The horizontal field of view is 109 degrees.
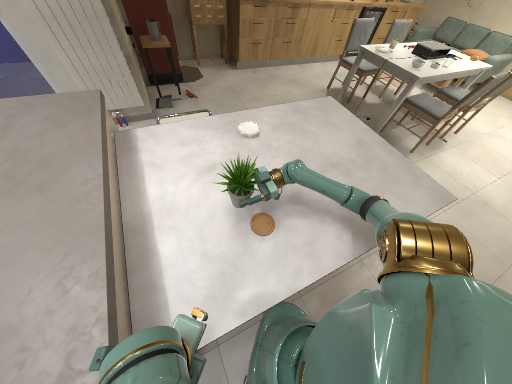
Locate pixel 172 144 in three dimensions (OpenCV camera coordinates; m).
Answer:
(-0.408, -0.232, 0.891)

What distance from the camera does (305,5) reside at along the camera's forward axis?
9.498 ft

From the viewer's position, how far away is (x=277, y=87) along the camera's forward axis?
119.32 inches

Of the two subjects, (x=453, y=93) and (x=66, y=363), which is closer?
(x=66, y=363)

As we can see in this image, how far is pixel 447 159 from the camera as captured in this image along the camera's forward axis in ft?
7.807

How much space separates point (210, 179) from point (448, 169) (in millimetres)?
2987

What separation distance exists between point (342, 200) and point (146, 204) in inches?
27.96

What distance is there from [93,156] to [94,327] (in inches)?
20.51

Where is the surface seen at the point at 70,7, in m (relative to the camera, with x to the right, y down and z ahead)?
(-1.342, -1.334, 1.318)

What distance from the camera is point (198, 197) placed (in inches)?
28.90

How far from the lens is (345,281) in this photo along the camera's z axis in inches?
54.07

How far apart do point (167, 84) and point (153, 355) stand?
10.905 ft

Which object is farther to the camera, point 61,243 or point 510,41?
point 510,41

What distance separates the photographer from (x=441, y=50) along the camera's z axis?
237.7 centimetres

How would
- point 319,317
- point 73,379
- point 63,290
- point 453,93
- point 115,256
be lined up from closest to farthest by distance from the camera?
point 73,379
point 63,290
point 115,256
point 319,317
point 453,93

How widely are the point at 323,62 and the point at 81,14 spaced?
4.003 meters

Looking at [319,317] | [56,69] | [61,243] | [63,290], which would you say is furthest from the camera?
[56,69]

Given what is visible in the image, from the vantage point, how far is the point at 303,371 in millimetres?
414

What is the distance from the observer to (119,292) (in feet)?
1.601

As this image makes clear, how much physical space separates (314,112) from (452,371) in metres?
1.251

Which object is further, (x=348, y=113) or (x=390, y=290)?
(x=348, y=113)

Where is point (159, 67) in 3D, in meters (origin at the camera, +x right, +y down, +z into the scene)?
(-1.355, -1.748, 2.558)

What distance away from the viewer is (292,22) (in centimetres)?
300.1
